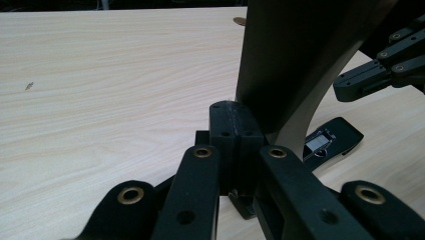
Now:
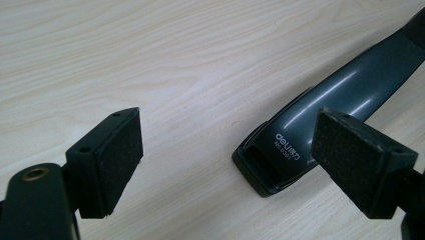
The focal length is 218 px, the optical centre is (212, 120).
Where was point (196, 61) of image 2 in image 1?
[201, 117]
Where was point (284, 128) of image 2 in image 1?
moved
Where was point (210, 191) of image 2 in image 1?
hidden
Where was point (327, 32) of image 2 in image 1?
hidden
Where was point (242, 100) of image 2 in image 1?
hidden
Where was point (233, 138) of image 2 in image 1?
hidden
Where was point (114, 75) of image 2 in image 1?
[140, 121]
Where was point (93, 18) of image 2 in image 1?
[129, 81]
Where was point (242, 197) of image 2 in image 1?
[230, 219]
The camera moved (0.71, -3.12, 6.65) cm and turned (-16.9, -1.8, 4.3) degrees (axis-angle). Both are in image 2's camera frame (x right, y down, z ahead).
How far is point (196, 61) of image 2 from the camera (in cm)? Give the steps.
Match in image 1: (201, 117)
Lens distortion: small
With the camera's turn undone = (201, 117) rotated by (16.9, 1.8, -4.3) degrees = (205, 51)
Parallax in y = 51 - 61 = -10 px
Pixels from centre = 51 - 120 = -69 px
Depth = (focal length * move down - pixels from centre * move ahead) / parallax = (218 * (-3.12) - (-69) * 6.65) / (-10) = (-680.16 - (-458.85)) / (-10) = -221.31 / (-10) = 22.1 cm
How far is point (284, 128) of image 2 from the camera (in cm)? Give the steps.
Match in image 1: it moved, so can't triangulate
Depth ≈ 15.6 cm
